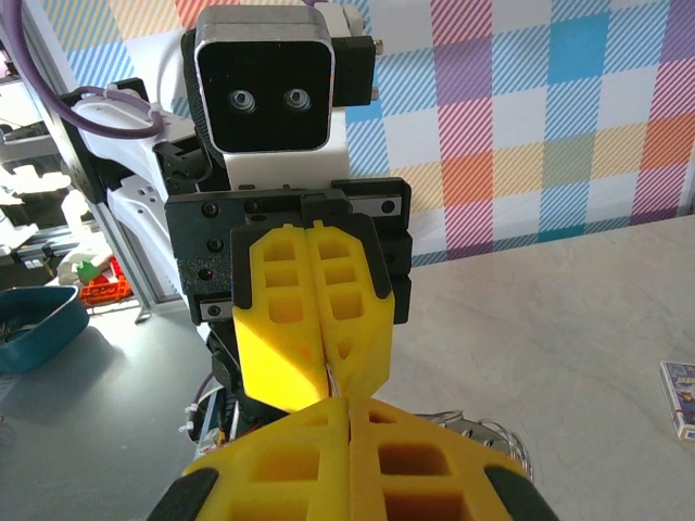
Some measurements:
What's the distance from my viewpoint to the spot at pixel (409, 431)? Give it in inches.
2.9 inches.
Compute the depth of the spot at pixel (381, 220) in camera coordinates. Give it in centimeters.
19.0 centimeters.
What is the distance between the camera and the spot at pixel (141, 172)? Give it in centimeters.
36.8 centimeters.
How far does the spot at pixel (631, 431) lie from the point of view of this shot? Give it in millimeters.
420 millimeters.
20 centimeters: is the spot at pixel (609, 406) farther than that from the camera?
Yes.
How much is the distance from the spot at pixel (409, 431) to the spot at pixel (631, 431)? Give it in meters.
0.464 meters.
